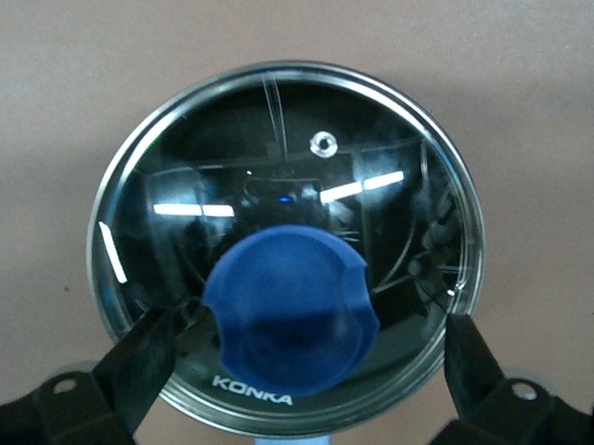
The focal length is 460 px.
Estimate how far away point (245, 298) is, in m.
0.153
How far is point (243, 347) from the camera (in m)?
0.155
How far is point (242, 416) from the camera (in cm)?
20.6
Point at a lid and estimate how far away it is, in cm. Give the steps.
Pixel: (289, 195)
Endpoints: (168, 102), (410, 393)
Apparent size = √((410 - 168)² + (393 - 102)²) = 378 px
True size ≈ 16.4 cm
Depth = focal length × true size / apparent size = 460 × 16.4 / 378 = 20.0 cm
